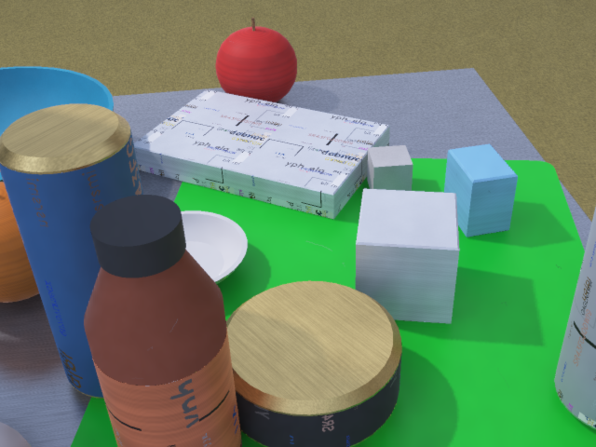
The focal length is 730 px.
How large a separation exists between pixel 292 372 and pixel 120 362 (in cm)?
8.9

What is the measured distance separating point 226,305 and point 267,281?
30 millimetres

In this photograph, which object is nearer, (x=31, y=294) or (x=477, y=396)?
(x=477, y=396)

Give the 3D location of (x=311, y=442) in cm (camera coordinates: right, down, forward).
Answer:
(0.6, 9.4, 31.2)

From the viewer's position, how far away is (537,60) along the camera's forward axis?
7.087 feet

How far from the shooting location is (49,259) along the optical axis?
0.301 m

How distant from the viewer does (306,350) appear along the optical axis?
0.326 m

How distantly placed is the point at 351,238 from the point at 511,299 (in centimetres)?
10.4

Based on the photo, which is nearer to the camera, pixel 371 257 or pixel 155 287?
pixel 155 287

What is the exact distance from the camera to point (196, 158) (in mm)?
497

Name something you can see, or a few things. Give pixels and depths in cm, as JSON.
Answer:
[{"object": "bottle", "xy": [158, 331], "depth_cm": 24.7}, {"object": "cube", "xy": [389, 168], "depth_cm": 47.0}, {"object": "block", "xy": [409, 252], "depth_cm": 36.1}, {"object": "box", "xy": [264, 151], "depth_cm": 50.2}]

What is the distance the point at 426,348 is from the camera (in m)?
0.372

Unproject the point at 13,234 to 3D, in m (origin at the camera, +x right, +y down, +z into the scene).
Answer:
(-0.146, 0.006, 0.379)

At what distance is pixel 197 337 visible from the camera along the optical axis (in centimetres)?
25.3

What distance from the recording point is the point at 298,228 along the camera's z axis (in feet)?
1.514

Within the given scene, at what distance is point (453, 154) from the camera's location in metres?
0.448

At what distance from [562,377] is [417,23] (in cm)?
225.6
